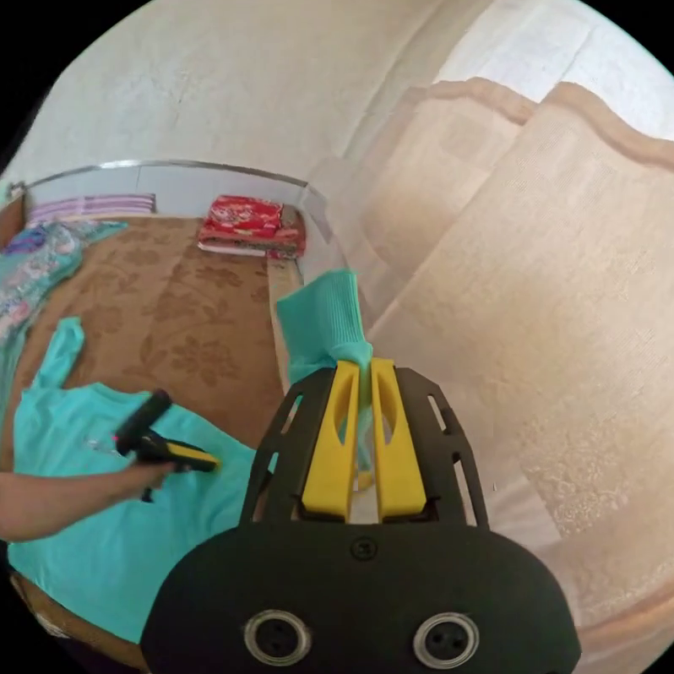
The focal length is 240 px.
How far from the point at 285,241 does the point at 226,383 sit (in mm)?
777

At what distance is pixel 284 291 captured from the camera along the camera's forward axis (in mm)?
971

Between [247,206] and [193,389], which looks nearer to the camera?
[193,389]

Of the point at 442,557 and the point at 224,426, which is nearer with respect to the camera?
the point at 442,557

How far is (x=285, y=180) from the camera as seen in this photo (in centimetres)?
129.4

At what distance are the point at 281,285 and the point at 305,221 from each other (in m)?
0.475

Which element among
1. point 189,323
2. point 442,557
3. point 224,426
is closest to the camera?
point 442,557

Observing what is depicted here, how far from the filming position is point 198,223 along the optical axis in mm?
1260

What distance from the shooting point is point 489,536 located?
0.036 m

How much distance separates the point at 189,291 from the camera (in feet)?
2.592

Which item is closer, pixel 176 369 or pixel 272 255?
pixel 176 369

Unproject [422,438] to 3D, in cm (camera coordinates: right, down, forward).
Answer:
(2.8, 3.4, 7.1)

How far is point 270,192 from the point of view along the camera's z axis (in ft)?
4.331

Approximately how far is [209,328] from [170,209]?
1.125 meters

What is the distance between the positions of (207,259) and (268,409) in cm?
79.8

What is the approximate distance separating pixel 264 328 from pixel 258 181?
106.5 centimetres

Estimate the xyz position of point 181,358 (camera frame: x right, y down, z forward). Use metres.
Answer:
(-0.431, 0.049, 0.582)

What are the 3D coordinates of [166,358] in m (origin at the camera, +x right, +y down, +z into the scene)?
(-0.469, 0.046, 0.563)

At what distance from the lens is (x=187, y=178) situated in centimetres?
109.9

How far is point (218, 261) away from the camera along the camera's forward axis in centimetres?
99.5

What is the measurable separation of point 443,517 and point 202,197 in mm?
1712

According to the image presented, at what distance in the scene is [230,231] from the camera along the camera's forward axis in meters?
0.997

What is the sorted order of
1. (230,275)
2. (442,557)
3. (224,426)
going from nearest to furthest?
1. (442,557)
2. (224,426)
3. (230,275)
